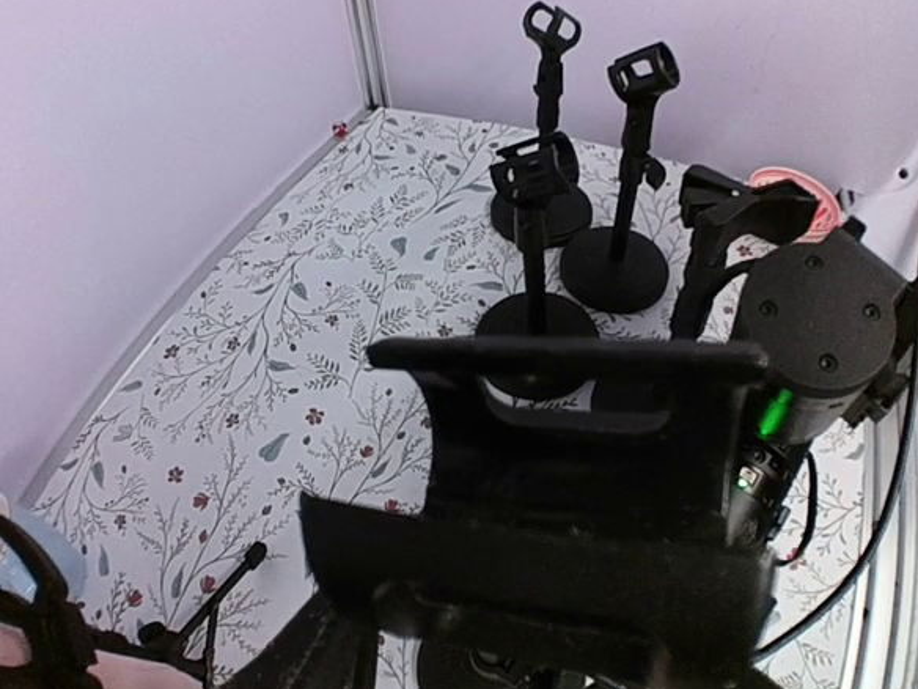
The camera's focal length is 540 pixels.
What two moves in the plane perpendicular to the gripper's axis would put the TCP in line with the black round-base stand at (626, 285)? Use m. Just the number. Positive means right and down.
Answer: (0.123, 0.108)
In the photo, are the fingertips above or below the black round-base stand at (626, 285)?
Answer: below
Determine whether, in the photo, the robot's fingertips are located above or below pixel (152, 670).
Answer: above
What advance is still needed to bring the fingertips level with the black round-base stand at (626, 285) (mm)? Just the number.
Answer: 411
